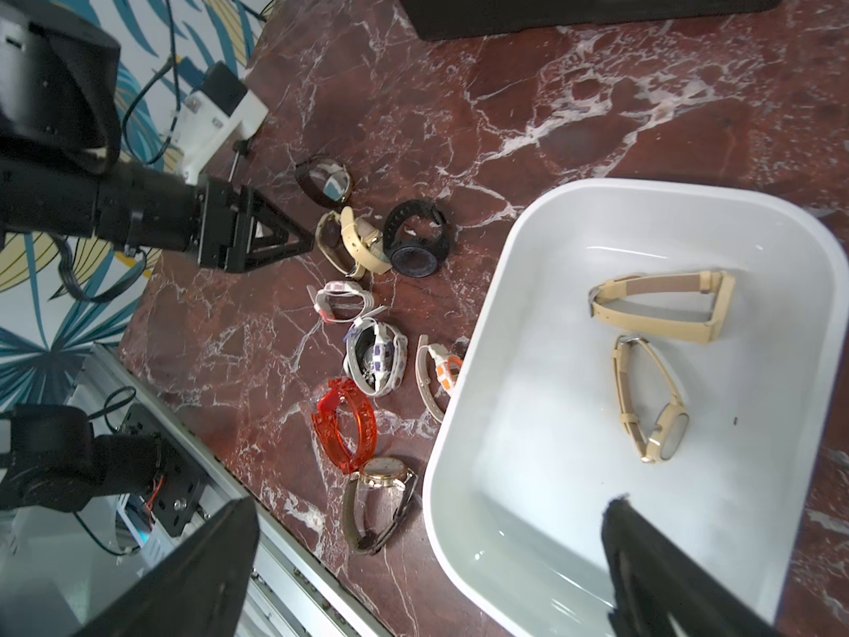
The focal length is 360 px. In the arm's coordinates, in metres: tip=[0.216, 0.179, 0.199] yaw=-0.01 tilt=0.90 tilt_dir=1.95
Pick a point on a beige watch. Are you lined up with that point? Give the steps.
Beige watch: at (705, 282)
Going straight down, the gripper lands at: (538, 479)
Offset right in the image ≈ 0.116 m
Offset up in the image ≈ 0.112 m
Image right, in the arm's axes = (cos(yaw), sin(yaw)) = (cos(-0.01), sin(-0.01)) = (1.000, -0.010)
Image up, in the arm's axes = (-sin(yaw), cos(yaw)) = (0.010, 1.000)
Move = offset right × image right + offset up × image up = 0.116 × (1.000, -0.010) + 0.112 × (0.010, 1.000) = (0.117, 0.111) m
Target = tip + move = (0.216, 0.179) + (0.117, 0.111) = (0.333, 0.290) m
Length of the move = √(0.117² + 0.111²) = 0.161 m
Lined up (within 0.02 m)? 0.161 ≥ 0.02, so no
